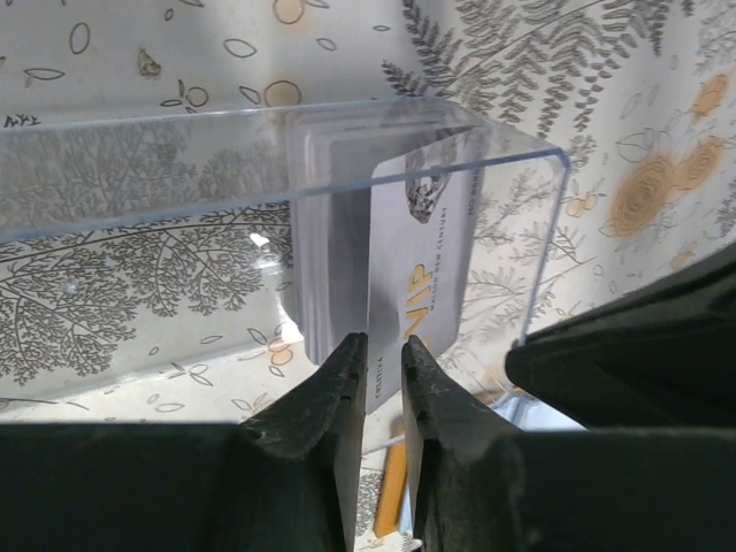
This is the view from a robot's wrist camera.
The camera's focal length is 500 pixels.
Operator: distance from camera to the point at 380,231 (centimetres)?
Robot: 12.6
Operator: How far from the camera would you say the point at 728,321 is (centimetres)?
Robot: 9.9
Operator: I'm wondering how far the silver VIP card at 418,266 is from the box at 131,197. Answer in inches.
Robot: 3.4
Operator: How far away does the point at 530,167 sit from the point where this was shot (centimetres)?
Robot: 20.7
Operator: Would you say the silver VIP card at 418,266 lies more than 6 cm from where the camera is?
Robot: yes
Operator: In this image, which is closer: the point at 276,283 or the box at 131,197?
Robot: box at 131,197
